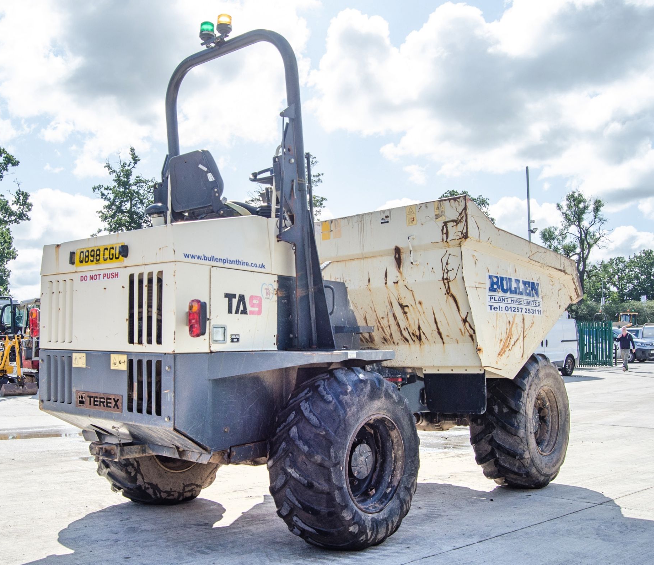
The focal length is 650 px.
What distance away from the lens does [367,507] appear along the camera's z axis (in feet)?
14.8

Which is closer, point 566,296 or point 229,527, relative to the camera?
point 229,527

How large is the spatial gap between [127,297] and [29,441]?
6282 millimetres

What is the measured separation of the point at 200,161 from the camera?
4.70 m

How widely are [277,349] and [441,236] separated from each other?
195cm

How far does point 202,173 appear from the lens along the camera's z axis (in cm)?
473

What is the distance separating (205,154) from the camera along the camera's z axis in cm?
468

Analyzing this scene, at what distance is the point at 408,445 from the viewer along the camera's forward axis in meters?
4.85

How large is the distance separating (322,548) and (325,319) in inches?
62.7

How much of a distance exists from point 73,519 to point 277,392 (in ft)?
7.02

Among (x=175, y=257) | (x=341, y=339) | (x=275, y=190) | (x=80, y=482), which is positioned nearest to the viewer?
(x=175, y=257)

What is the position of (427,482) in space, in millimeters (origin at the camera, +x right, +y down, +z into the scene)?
(1035, 2065, 6760)

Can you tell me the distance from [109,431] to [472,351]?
10.3 feet

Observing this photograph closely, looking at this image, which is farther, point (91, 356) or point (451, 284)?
point (451, 284)

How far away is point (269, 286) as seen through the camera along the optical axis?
4586mm

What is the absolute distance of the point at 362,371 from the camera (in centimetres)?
465

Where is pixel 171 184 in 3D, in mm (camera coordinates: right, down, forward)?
(-1158, -730, 4880)

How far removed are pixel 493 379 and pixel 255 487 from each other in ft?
8.51

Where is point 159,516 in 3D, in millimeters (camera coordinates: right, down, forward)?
(-1383, 1932, 5414)

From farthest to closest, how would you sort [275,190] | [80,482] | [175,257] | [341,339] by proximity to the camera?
1. [80,482]
2. [341,339]
3. [275,190]
4. [175,257]

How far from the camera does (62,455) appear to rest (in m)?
8.24

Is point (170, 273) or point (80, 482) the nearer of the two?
point (170, 273)

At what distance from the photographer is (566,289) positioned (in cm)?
755
